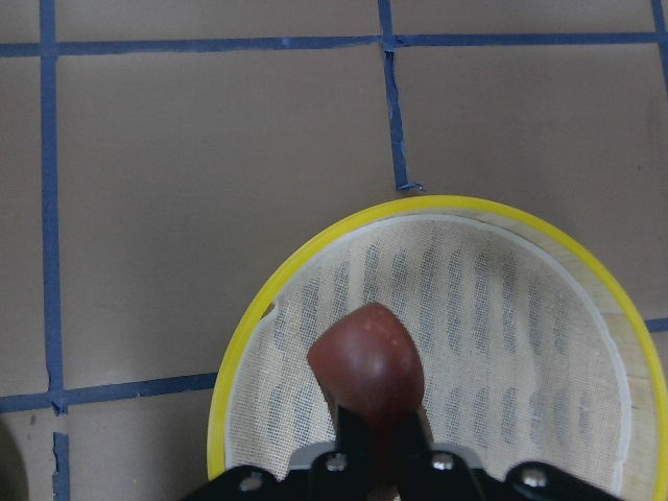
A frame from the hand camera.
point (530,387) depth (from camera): 10.8 inches
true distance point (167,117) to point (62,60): 3.3 inches
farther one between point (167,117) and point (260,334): Point (167,117)
